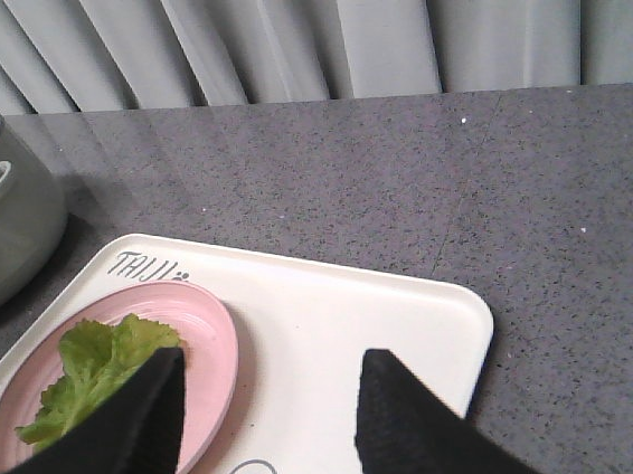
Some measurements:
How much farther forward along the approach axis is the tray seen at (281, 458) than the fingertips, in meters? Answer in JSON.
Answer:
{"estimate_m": 0.170}
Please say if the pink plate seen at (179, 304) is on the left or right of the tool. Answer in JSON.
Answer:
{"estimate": "left"}
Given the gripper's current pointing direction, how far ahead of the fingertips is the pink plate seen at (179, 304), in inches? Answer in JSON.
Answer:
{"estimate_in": 12.0}
